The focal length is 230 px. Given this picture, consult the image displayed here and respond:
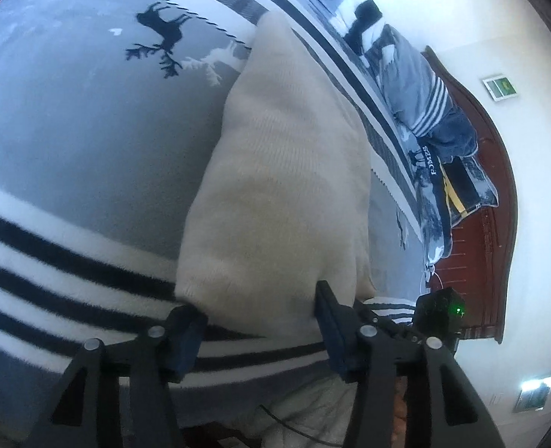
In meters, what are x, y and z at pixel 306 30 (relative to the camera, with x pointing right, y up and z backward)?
(0.067, 0.385, -0.340)

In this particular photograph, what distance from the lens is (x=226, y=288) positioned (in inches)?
3.99

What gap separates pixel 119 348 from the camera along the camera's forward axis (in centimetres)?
6.3

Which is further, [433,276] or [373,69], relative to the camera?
[433,276]

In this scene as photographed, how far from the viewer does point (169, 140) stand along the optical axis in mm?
134

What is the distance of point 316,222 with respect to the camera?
0.136 m

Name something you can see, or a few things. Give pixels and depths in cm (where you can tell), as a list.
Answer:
- reddish-brown wooden headboard (490, 243)
- cream knitted garment (279, 184): 12.6 cm

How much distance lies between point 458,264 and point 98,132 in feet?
4.723

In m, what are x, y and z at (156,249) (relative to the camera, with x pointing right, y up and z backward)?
(-0.068, -0.015, -0.121)

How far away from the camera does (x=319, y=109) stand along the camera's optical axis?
0.555ft

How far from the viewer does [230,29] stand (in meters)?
0.190

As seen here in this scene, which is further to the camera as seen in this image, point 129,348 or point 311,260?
point 311,260

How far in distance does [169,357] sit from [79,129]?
0.126 m

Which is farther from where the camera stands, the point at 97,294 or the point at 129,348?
the point at 97,294

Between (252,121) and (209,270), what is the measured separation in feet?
0.314

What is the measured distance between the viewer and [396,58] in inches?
22.71

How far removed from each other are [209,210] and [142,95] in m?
0.096

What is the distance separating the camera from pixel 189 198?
14.1cm
